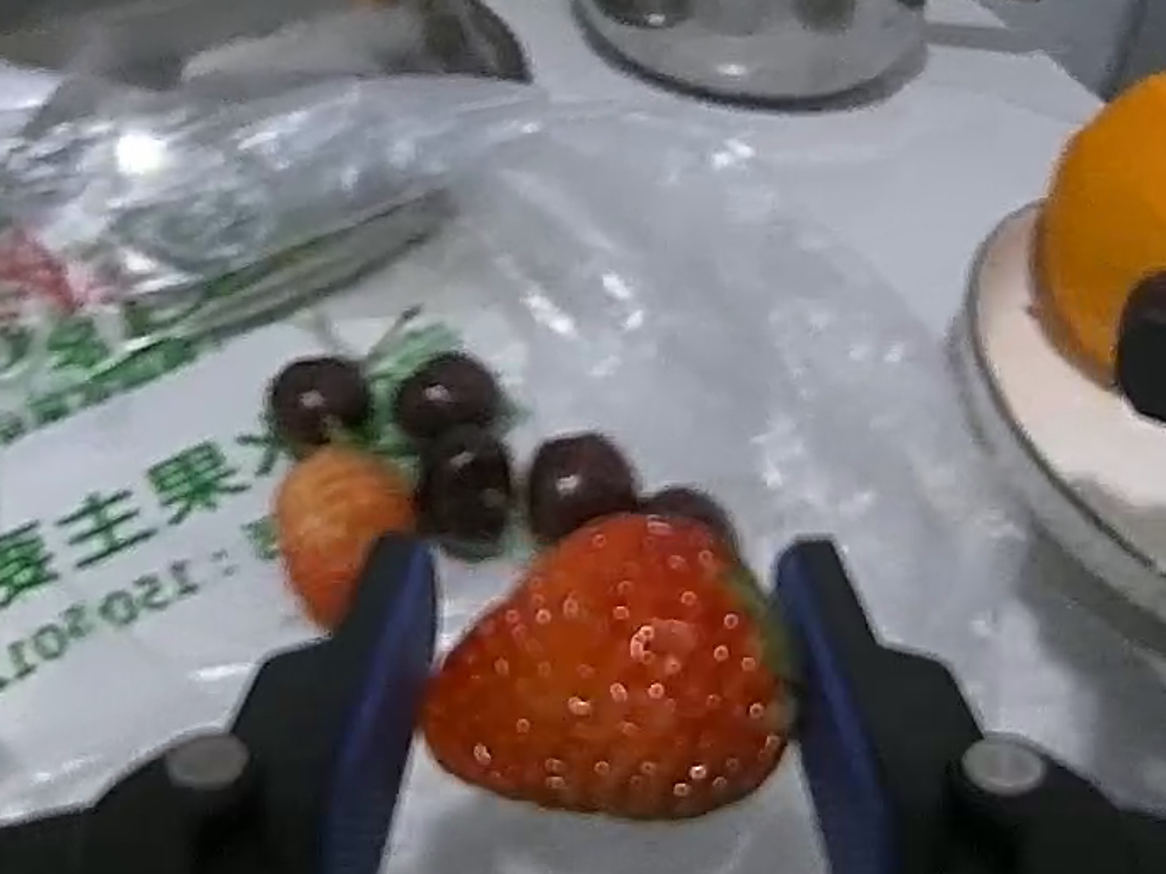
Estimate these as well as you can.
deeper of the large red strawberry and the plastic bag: The plastic bag
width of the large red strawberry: 1.4 in
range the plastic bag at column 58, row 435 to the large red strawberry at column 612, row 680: 8.6 in
